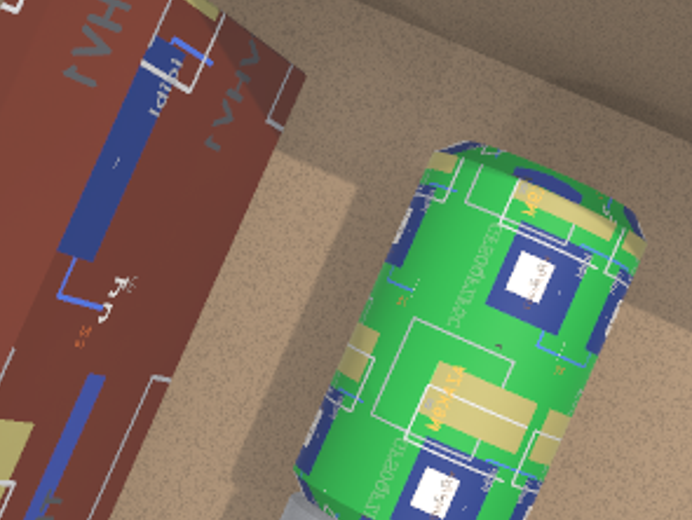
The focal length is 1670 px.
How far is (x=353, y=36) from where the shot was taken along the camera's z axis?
0.489 metres

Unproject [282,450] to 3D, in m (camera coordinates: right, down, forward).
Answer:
(-0.018, 0.056, 0.485)

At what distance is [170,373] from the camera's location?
0.474 m

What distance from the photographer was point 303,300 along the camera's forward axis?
0.487m

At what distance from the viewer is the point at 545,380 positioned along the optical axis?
426 millimetres

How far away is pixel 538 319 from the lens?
422 millimetres

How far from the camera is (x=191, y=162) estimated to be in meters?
0.435

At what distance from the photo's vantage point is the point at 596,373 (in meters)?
0.480

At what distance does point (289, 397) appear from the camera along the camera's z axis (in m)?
0.486

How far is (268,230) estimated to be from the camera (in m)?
0.488
